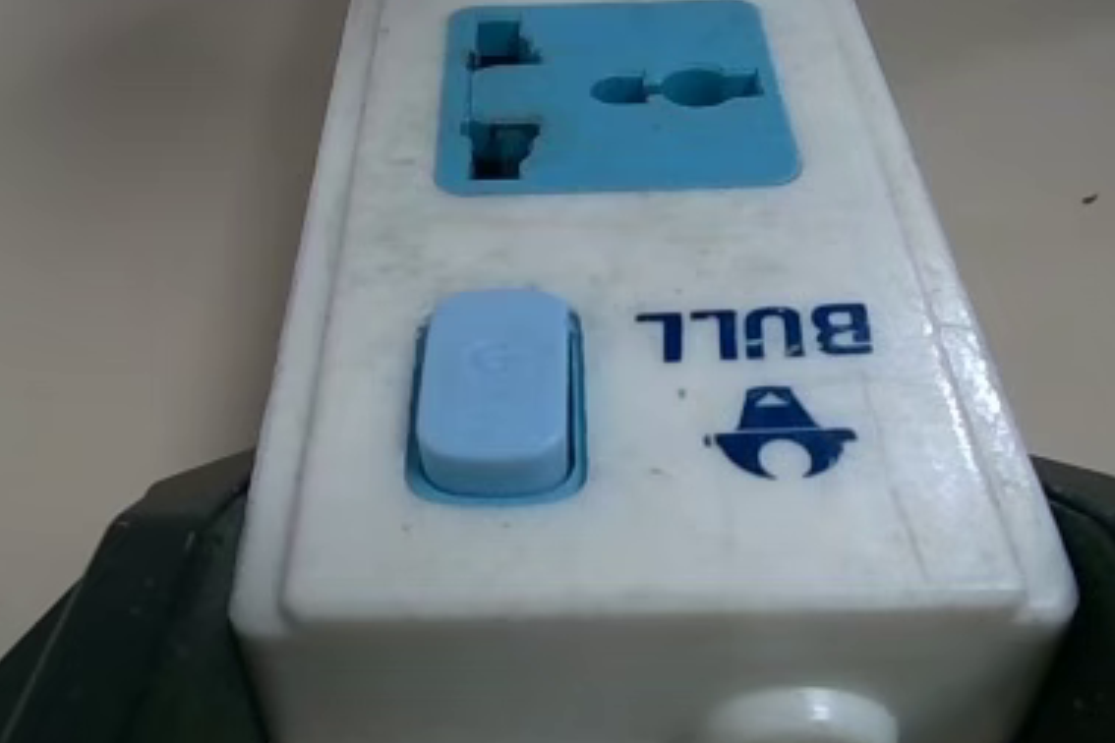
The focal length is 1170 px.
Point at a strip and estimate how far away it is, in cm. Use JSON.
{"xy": [641, 243], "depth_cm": 9.8}
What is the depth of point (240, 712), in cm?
8.1
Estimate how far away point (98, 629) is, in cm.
6.9
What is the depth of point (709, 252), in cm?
9.7
